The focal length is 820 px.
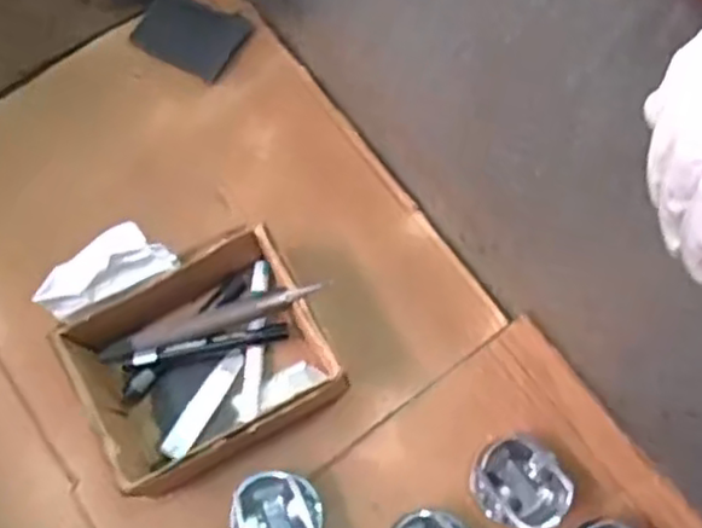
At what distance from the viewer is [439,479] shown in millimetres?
711

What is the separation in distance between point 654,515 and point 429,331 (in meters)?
0.245

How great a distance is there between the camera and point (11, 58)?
77.1 cm

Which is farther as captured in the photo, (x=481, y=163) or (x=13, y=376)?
(x=13, y=376)

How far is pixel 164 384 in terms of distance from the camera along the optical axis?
28.39 inches

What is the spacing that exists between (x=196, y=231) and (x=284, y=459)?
0.738 feet

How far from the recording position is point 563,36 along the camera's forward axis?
420 millimetres

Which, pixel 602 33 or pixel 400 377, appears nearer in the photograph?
pixel 602 33

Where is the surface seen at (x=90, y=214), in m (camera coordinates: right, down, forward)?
(-0.242, -0.046, 0.759)

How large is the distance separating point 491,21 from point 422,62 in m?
0.105

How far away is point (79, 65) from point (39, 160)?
105mm

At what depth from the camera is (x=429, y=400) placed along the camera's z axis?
2.416 feet

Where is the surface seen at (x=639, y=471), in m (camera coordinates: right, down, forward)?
(0.240, 0.173, 0.683)

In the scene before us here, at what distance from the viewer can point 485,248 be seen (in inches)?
27.68

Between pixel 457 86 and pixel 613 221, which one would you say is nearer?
pixel 613 221

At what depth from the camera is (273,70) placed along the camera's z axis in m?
0.805

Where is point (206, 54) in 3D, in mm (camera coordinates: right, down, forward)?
(-144, -208, 819)

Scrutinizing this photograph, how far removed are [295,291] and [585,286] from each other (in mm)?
223

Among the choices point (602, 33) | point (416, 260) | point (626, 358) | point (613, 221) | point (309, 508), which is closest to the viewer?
point (602, 33)

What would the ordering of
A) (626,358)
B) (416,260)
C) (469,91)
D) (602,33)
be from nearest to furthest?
(602,33)
(469,91)
(626,358)
(416,260)

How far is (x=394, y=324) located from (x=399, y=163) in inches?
5.85

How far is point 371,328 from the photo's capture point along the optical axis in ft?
2.478

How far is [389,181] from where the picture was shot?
0.785 meters
